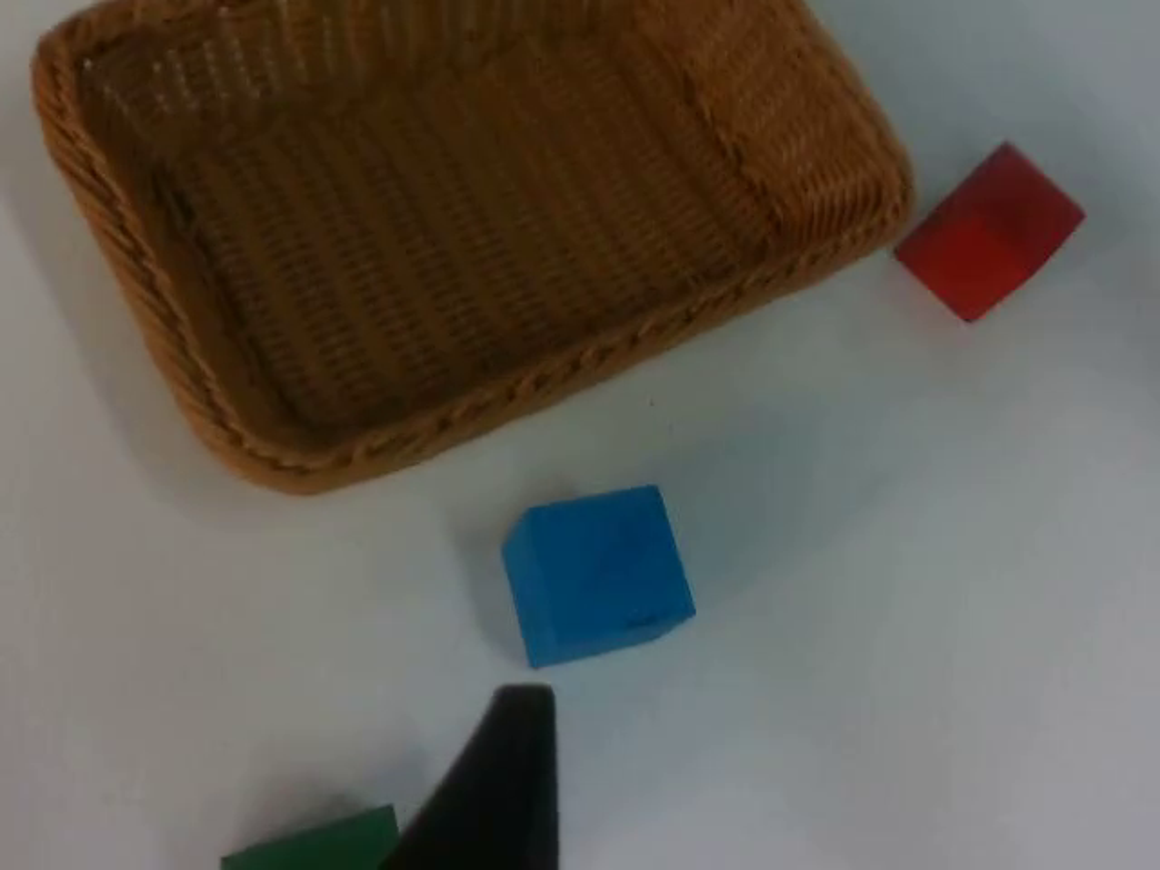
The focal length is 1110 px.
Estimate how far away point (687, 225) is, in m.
0.475
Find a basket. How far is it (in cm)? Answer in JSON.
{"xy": [392, 225], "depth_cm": 44.1}
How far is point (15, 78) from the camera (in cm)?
43.5
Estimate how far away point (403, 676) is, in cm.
39.0
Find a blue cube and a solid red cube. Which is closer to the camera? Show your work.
Blue cube: at (593, 562), depth ≈ 37.0 cm
Solid red cube: at (992, 234), depth ≈ 46.9 cm
Comparison: 37.0 < 46.9
Closer to the camera: blue cube
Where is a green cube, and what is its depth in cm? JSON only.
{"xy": [359, 841], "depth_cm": 32.3}
